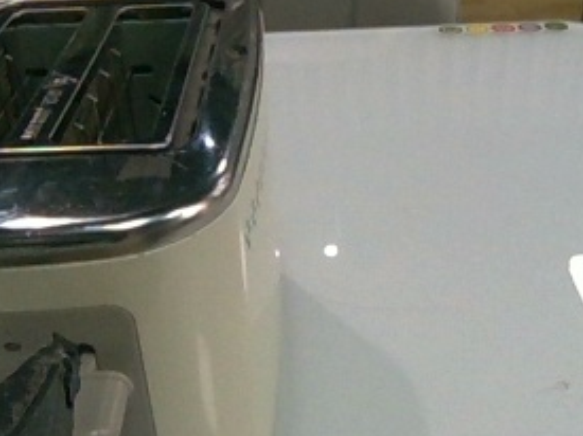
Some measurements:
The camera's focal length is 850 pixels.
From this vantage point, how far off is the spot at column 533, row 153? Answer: 654 millimetres from the camera.
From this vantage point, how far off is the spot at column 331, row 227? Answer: 582 millimetres from the camera.
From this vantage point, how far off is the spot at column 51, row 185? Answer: 269 millimetres from the camera.
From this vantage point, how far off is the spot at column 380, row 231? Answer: 575 millimetres from the camera.
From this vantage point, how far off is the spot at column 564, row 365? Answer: 465 millimetres from the camera.
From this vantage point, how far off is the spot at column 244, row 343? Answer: 314 millimetres from the camera.
